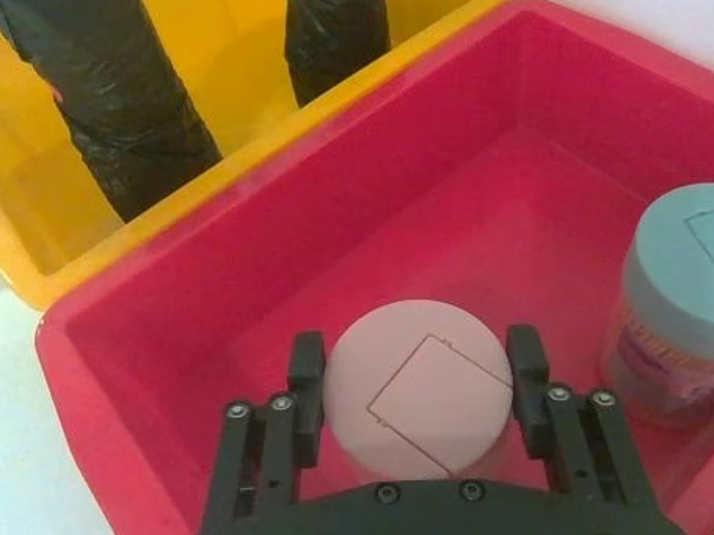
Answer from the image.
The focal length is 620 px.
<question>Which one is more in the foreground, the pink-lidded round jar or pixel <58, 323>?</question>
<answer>the pink-lidded round jar</answer>
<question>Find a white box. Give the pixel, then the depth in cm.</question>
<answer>I don't see a white box.</answer>
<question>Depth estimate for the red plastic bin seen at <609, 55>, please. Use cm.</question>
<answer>Estimated at 23.6 cm.</answer>
